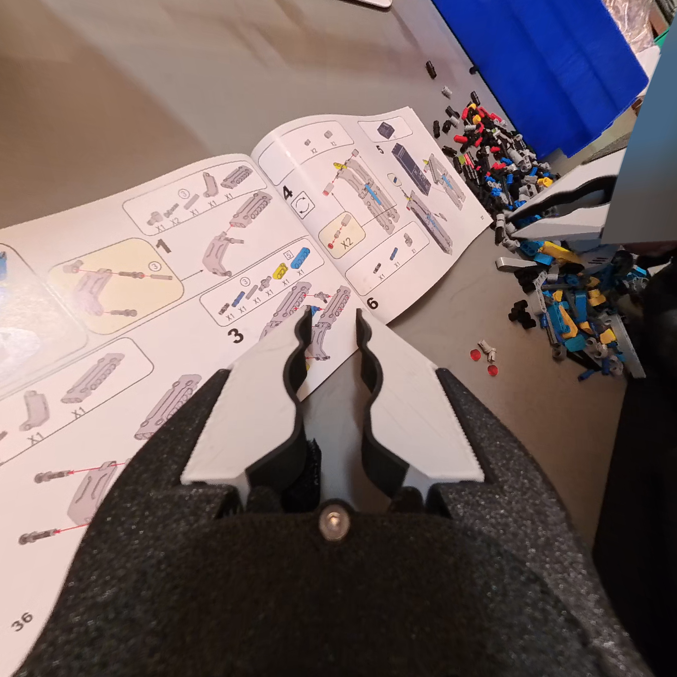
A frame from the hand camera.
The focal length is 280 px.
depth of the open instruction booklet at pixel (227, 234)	144 millimetres
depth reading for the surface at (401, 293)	177 millimetres
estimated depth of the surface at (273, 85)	190 millimetres
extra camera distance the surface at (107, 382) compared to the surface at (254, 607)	64 millimetres
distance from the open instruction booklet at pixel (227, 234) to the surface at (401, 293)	104 millimetres
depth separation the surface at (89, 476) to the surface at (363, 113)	127 millimetres
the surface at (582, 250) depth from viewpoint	271 millimetres
